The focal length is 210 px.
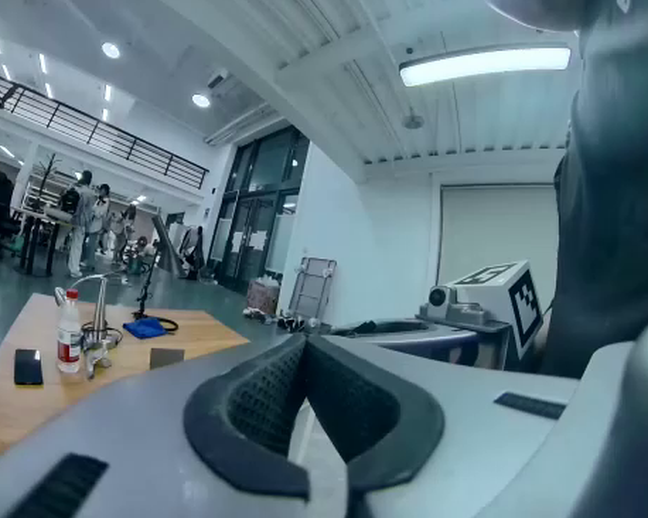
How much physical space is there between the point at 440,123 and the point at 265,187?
3692 millimetres

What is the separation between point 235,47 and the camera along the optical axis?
42.58 inches

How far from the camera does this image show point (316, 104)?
6.205 feet

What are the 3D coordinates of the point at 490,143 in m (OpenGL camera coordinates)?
(2.020, 1.301, -1.995)

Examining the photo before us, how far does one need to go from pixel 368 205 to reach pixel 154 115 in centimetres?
580.6

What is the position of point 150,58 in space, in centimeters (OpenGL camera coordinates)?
(-342.4, 394.6, -232.0)

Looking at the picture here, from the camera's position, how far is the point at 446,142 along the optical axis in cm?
219.4

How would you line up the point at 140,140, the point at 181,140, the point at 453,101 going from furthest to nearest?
1. the point at 181,140
2. the point at 140,140
3. the point at 453,101

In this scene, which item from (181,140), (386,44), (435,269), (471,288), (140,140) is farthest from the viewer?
(181,140)

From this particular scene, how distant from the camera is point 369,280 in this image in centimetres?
290.9

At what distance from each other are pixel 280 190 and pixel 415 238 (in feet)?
9.42

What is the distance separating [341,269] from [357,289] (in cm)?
37.0

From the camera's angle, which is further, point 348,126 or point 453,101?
point 348,126

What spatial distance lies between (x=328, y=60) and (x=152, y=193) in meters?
5.70

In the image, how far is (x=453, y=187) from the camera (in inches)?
102.46

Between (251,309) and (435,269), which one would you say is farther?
(251,309)

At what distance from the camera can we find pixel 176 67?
2.71 m

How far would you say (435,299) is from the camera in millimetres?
199

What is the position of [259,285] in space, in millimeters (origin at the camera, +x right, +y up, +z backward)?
(-1145, -485, -3718)

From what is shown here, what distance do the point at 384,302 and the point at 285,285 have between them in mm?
1644

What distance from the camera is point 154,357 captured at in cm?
39.9

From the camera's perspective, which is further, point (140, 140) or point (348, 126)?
point (140, 140)

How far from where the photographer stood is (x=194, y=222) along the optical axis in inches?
207.70
